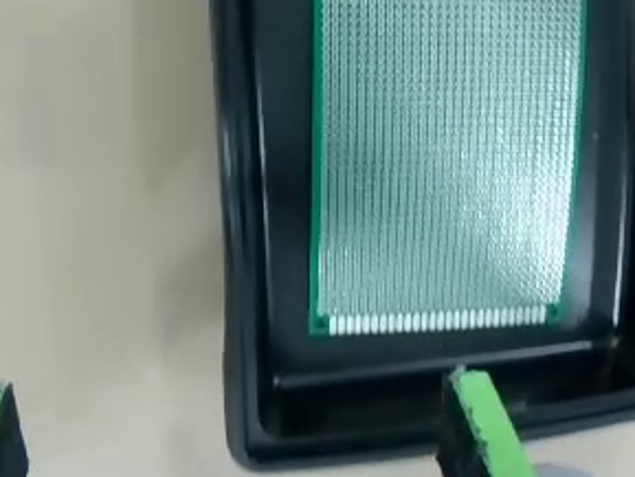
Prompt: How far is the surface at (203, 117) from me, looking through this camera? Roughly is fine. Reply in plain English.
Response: The depth is 0.21 meters.

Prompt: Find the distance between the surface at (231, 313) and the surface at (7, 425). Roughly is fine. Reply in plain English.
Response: Approximately 0.07 meters.

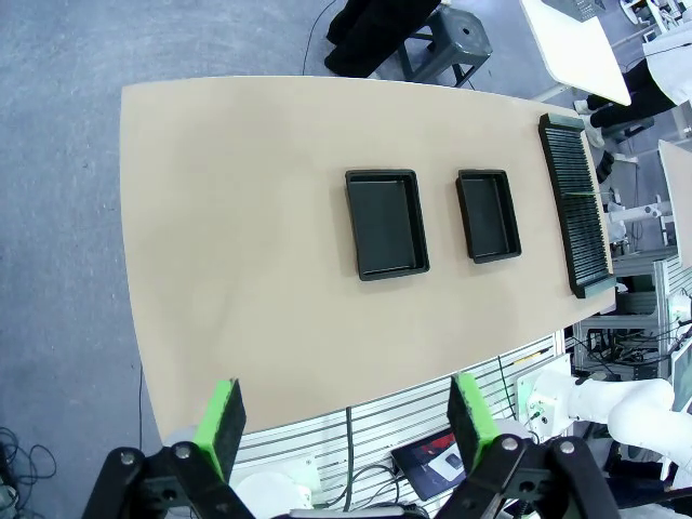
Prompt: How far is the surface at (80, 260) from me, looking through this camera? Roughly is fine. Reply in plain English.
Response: The depth is 1.20 meters.

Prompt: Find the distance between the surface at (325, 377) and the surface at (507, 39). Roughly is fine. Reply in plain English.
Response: Approximately 2.58 meters.

